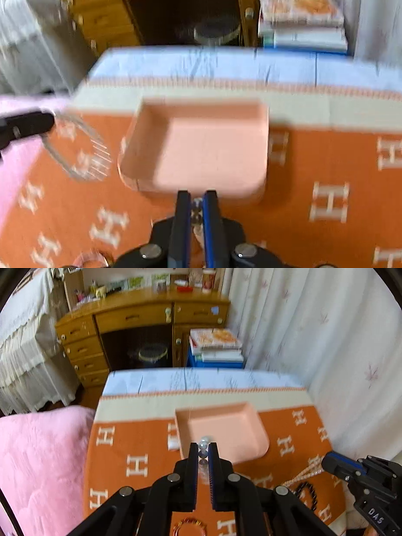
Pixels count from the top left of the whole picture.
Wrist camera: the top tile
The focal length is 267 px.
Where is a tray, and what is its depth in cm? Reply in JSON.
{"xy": [206, 146], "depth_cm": 36.2}
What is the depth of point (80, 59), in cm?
140.6
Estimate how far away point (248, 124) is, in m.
0.37
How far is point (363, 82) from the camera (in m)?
0.36
